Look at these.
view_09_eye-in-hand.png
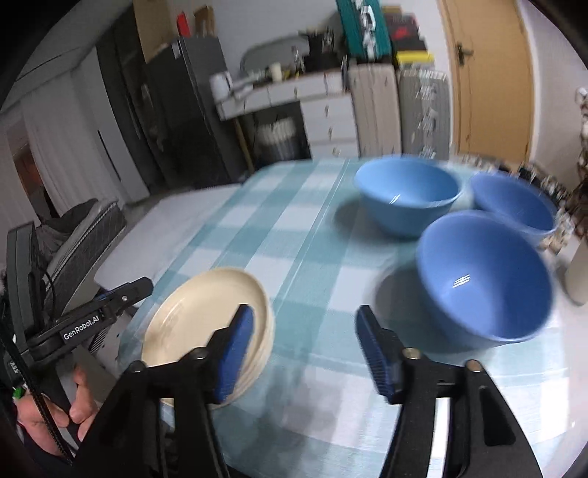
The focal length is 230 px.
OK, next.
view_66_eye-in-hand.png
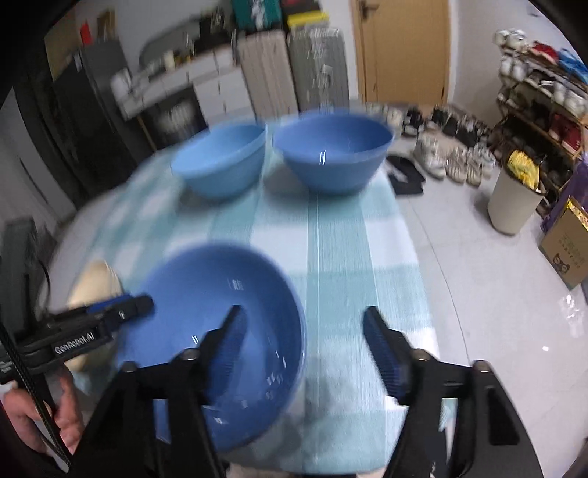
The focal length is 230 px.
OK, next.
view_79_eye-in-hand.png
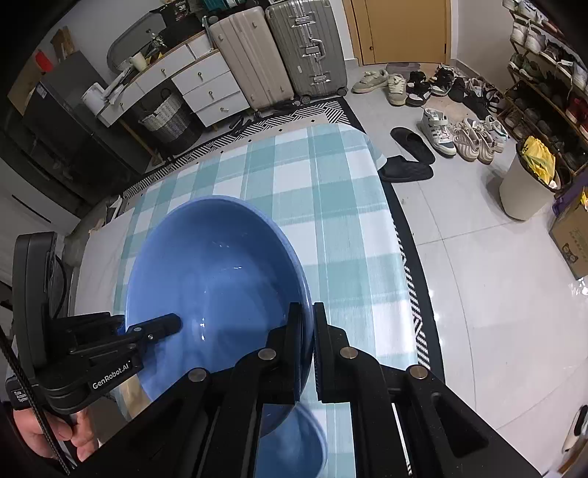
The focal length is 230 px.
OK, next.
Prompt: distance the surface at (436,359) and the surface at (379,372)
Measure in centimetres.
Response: 74.3 cm

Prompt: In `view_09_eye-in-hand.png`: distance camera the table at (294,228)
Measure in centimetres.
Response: 40.7 cm

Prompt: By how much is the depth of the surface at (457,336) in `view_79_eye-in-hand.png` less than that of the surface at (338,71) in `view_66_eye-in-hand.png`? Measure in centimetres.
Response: 44.8 cm

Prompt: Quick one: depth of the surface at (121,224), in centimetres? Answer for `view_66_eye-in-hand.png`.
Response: 38.9 cm

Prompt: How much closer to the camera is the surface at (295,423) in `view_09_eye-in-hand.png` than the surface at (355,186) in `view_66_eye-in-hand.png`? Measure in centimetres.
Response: 11.2 cm

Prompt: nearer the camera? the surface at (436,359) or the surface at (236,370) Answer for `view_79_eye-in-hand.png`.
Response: the surface at (236,370)

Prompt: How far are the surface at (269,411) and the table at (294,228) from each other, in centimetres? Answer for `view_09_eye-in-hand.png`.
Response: 30.1 cm

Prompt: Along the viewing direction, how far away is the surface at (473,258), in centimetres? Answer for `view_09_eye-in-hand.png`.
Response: 22.8 cm

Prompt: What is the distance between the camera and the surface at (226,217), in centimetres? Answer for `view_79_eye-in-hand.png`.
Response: 16.5 cm

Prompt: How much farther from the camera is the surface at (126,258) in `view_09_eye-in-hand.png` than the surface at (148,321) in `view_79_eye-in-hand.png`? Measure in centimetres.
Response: 52.1 cm

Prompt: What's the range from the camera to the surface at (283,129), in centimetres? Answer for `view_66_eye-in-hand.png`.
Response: 30.5 cm

